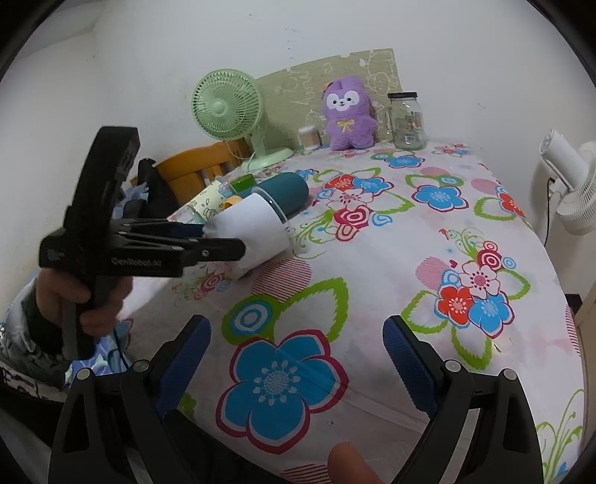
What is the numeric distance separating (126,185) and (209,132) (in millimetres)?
1071

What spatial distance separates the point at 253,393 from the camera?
0.130 m

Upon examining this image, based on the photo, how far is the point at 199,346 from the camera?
97 millimetres

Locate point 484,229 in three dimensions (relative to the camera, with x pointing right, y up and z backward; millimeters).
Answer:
(203, 27, -186)

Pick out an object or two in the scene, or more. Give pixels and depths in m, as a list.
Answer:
- floral tablecloth [373, 261]: 0.202 m
- wooden chair [194, 168]: 0.897 m

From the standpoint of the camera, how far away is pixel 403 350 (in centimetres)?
8.8

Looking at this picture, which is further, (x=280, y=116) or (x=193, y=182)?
(x=193, y=182)

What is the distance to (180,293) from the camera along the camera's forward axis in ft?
0.800

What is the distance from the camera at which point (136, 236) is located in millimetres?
150

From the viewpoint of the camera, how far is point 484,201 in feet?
0.735

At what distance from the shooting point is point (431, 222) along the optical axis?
22.1cm

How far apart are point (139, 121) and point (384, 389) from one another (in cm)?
143.3

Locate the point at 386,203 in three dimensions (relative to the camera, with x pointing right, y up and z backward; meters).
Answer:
(0.117, 0.067, -0.278)

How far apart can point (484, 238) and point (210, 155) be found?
923 millimetres

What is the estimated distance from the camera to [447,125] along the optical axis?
46.7 centimetres

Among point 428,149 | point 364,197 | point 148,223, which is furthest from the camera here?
point 428,149

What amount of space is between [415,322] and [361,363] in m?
0.048
